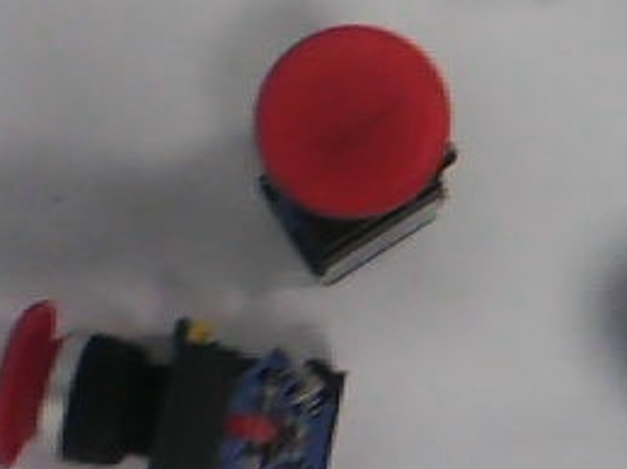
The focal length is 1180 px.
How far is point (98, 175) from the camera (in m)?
0.308
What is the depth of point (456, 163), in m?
0.303
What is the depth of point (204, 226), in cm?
30.4
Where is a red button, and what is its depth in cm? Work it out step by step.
Position in the image: (354, 100)
Edge pixels: (255, 120), (449, 120)
Span in the image = 449 - 255 = 194 px
True span ≈ 3.8 cm
Depth = focal length × true span / span in the image = 1180 × 3.8 / 194 = 23.1 cm
